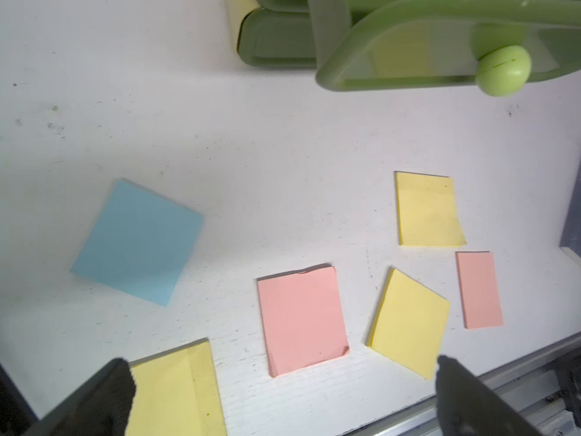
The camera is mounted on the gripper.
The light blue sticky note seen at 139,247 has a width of 7.6cm.
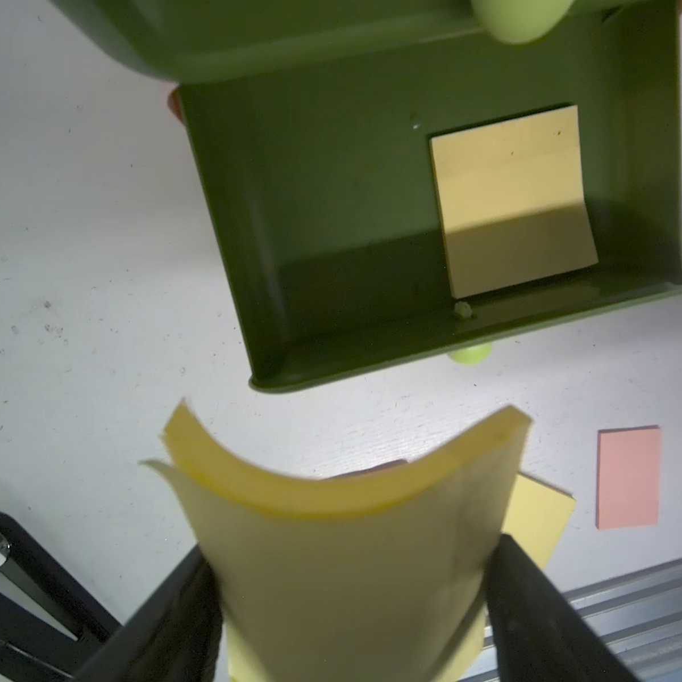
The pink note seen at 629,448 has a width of 5.2cm.
